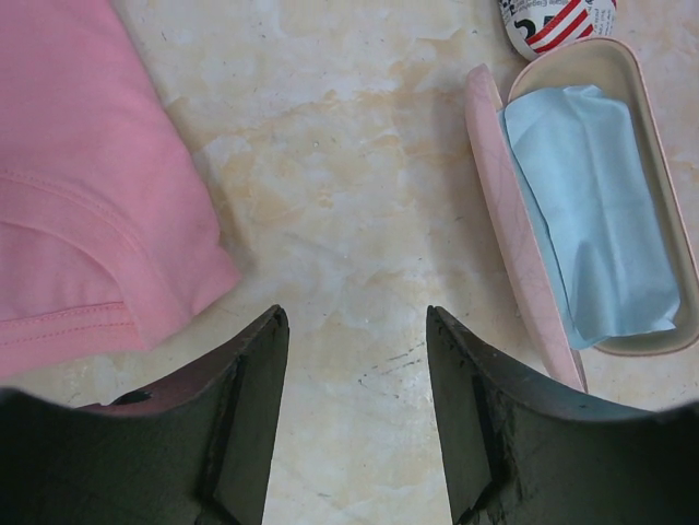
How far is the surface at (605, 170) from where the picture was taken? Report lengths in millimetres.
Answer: 212mm
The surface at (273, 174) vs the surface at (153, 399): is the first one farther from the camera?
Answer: yep
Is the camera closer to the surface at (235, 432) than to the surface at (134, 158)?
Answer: yep
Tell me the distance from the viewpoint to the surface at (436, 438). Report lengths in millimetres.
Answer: 223mm
